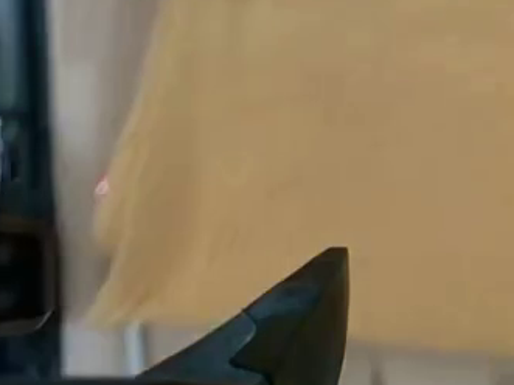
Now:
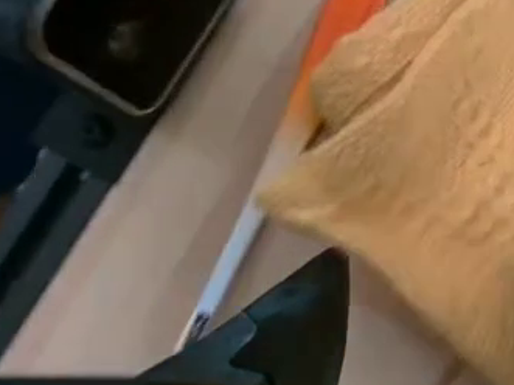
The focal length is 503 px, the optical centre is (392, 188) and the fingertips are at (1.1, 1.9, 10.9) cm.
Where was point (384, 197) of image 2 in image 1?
[158, 284]
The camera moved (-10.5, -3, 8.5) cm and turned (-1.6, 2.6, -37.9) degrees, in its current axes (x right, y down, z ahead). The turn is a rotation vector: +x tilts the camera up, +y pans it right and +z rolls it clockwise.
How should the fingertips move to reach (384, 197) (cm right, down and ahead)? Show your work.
In image 1: (158, 284)
Lens distortion: small
With the camera's turn undone = (158, 284) rotated by (1.6, -2.6, 37.9) degrees = (126, 98)
Shift in x = 126 - 384 = -258 px
Pixels from centre = 126 - 392 = -266 px
Depth = (focal length · move right - pixels from centre · move ahead) / shift = (503 · (-10.5) - (-266) · 8.5) / (-258) = (-5281.5 - (-2261)) / (-258) = -3020.5 / (-258) = 11.7 cm
Right of the camera = (x - centre x) · depth / focal length = (384 - 392) · 11.7 / 503 = -0.2 cm
Down from the camera = (y - centre y) · depth / focal length = (197 - 188) · 11.7 / 503 = 0.2 cm
From the fingertips = (right, down, depth) - fingertips = (-0.2, 0.2, 11.7) - (1.1, 1.9, 10.9) = (-1.3, -1.7, 0.8) cm
Between the fingers? maybe
